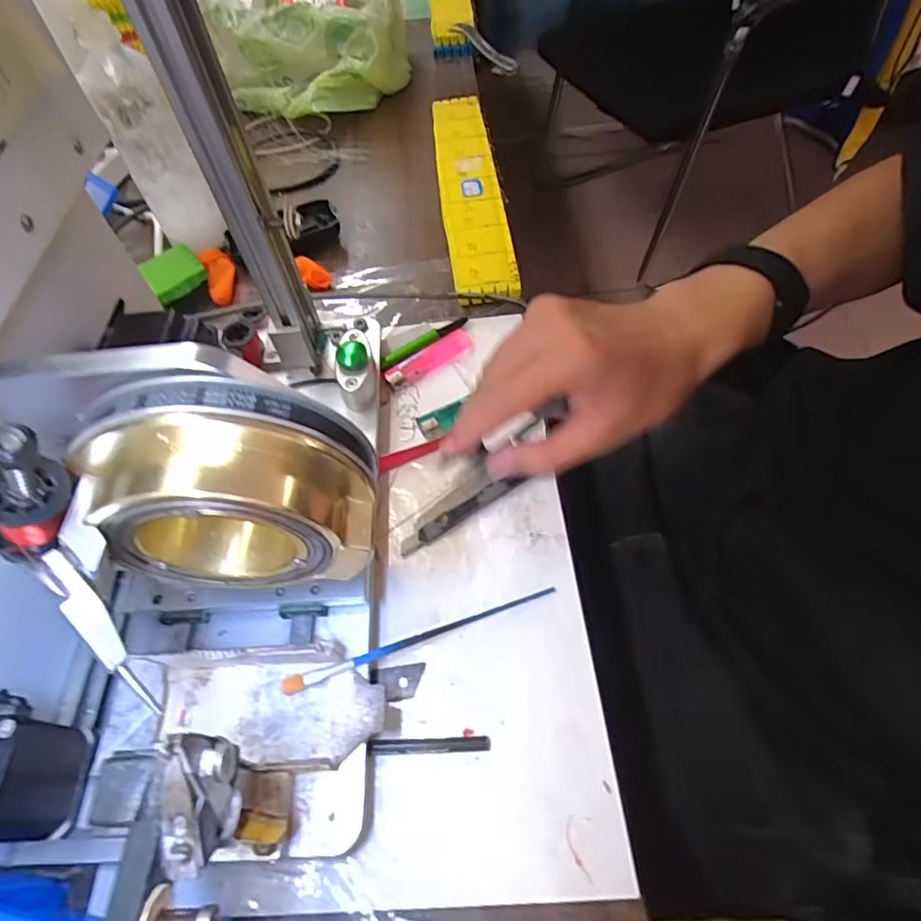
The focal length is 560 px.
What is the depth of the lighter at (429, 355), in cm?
46.9
